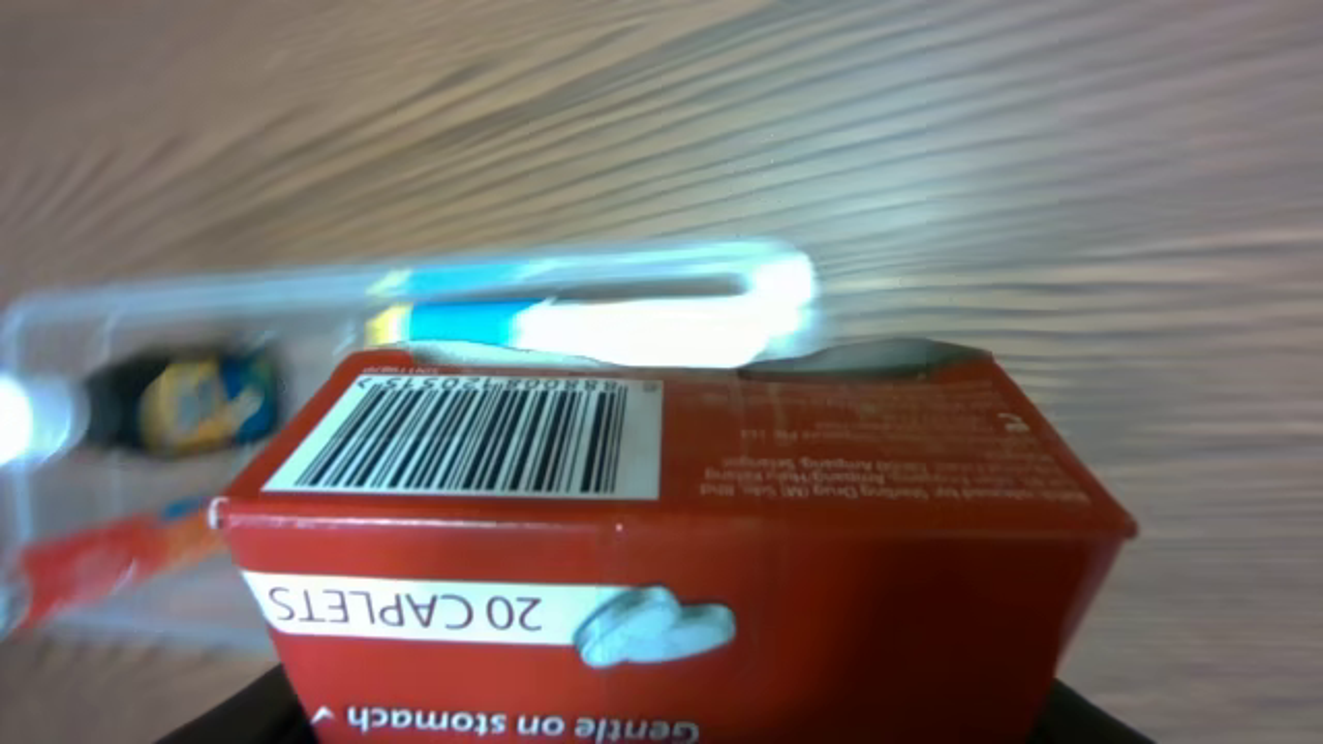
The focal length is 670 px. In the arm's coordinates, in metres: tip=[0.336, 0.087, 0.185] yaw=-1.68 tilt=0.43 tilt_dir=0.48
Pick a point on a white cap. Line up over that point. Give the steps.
White cap: pixel (44, 401)
Where the gripper would land: (771, 419)
Offset right in the image: about -0.262 m
Offset up in the image: about 0.010 m
Image right, in the arm's axes = (cos(yaw), sin(yaw)) = (cos(-1.68), sin(-1.68)) = (-0.109, -0.994)
Image up, in the arm's axes = (-sin(yaw), cos(yaw)) = (0.994, -0.109)
Move = offset right * image right + offset up * image up = -0.262 * (-0.109, -0.994) + 0.010 * (0.994, -0.109) = (0.038, 0.259) m
Goal = tip + move = (0.336, 0.087) + (0.038, 0.259) = (0.374, 0.346) m
Distance to move = sqrt(0.038^2 + 0.259^2) = 0.262 m
Lined up before the move (within 0.02 m)? 0.262 >= 0.02, so no
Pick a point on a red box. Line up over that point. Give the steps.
Red box: pixel (590, 554)
Where the gripper would land: (771, 419)
Offset right in the image: about 0.006 m (measured in the arm's xy plane; from this camera angle, the point appears left of the landing spot)
Offset up in the image: about 0.024 m (measured in the arm's xy plane; from this camera angle, the point appears below the landing spot)
Image right, in the arm's axes = (cos(yaw), sin(yaw)) = (cos(-1.68), sin(-1.68)) = (-0.109, -0.994)
Image up, in the arm's axes = (-sin(yaw), cos(yaw)) = (0.994, -0.109)
Move = offset right * image right + offset up * image up = 0.006 * (-0.109, -0.994) + 0.024 * (0.994, -0.109) = (0.023, -0.009) m
Goal = tip + move = (0.336, 0.087) + (0.023, -0.009) = (0.359, 0.078) m
Distance to move = sqrt(0.023^2 + (-0.009)^2) = 0.025 m
Lined up before the move (within 0.02 m)? 0.025 >= 0.02, so no
